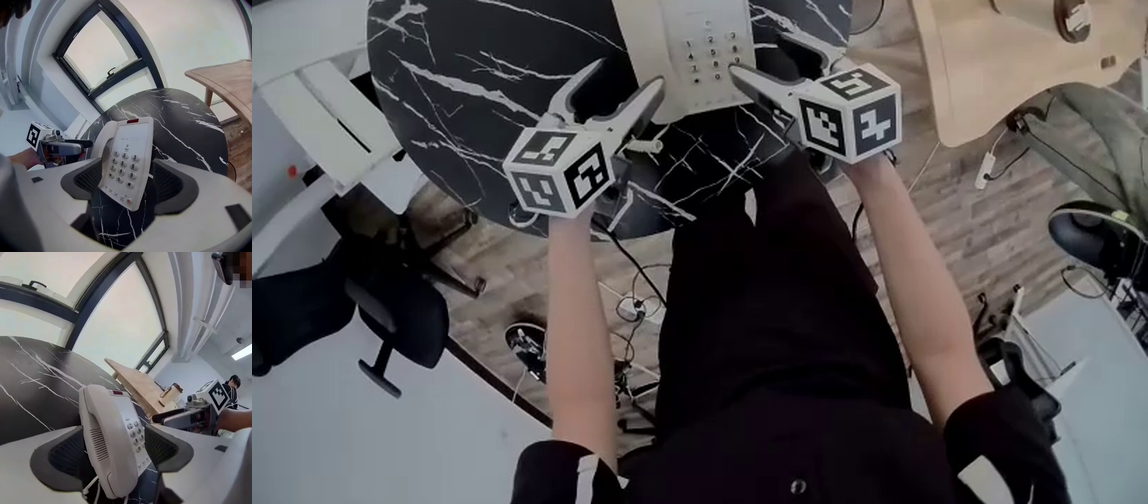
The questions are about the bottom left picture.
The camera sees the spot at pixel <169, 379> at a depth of 3.24 metres.
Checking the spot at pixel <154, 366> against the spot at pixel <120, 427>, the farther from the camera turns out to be the spot at pixel <154, 366>.
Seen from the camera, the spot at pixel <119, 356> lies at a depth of 1.41 metres.
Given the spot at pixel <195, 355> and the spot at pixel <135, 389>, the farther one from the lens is the spot at pixel <195, 355>.
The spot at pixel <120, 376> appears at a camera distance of 0.59 metres.
